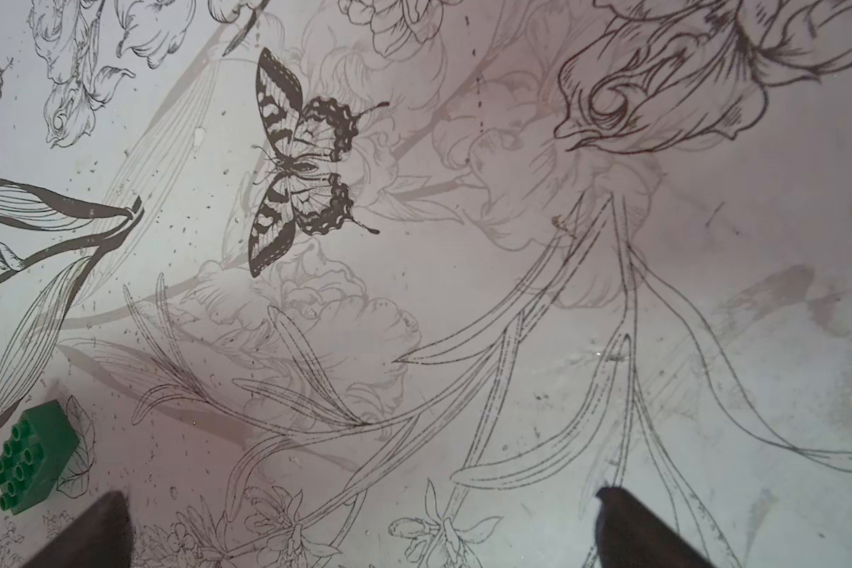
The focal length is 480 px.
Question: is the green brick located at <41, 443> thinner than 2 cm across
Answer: No.

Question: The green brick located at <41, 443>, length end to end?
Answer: 6.9 cm.

